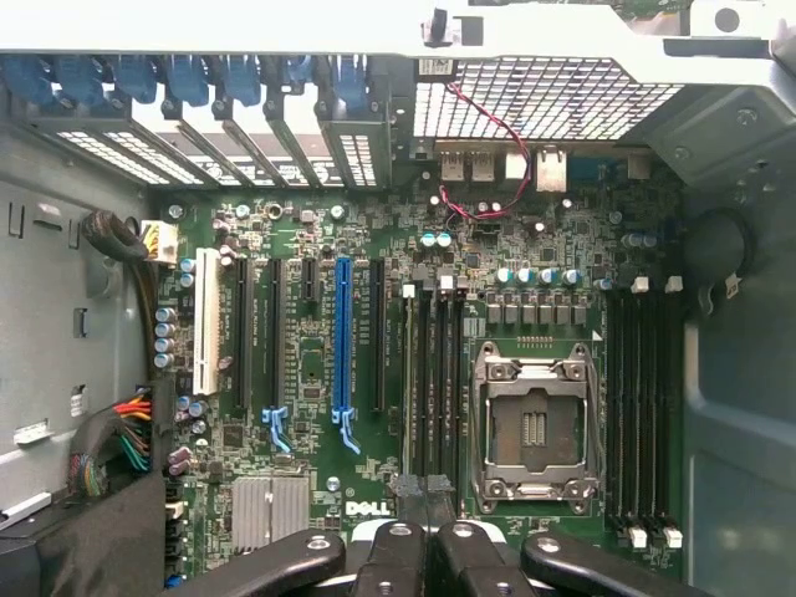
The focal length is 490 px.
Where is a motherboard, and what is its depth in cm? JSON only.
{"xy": [361, 342], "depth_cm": 30.1}
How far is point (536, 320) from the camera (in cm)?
29.8
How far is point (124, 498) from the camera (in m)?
0.24
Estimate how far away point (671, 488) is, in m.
0.29
